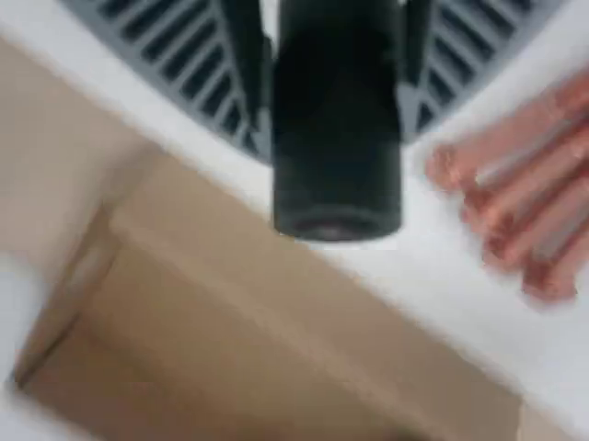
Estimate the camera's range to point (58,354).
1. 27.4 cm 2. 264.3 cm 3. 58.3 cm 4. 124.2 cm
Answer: 1
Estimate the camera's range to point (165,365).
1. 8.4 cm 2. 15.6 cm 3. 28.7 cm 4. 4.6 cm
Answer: 3
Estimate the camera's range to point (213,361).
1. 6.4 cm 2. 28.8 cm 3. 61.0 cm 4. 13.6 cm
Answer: 2
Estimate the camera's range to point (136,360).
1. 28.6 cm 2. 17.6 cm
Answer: 1
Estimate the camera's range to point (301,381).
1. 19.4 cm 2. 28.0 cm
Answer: 2
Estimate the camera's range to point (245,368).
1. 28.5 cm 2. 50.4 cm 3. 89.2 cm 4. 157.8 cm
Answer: 1
